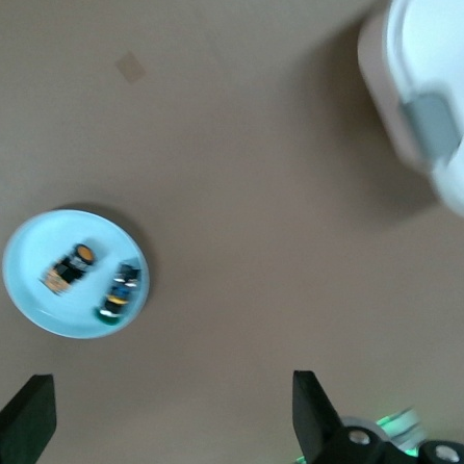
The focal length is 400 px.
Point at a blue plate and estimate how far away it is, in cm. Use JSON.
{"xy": [51, 233], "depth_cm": 52.3}
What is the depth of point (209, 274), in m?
0.549
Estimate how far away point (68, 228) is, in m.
0.520
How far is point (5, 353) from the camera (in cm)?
58.1
